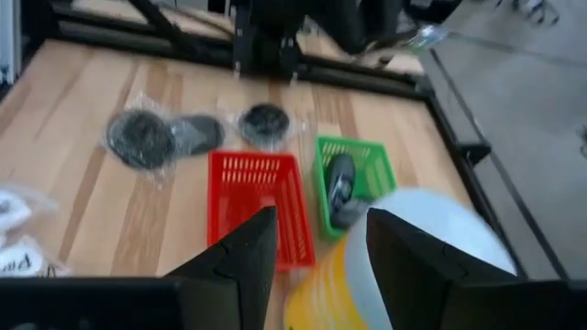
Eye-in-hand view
- In this wrist-cam shot, is the green basket located at (373, 180) right of the fingers? Reply YES or NO.
- YES
- How far left or right of the fingertips is the red basket located at (253, 179)? Reply in plain English.
- The arm's lateral step to align the jaws with the red basket located at (253, 179) is 6.7 centimeters left.
- What is the projected distance from the fingertips to the green basket located at (373, 180) along the approach direction? Reply in plain English.
- Along the gripper's pointing direction, the green basket located at (373, 180) lies ahead of the fingertips by 32.5 centimeters.
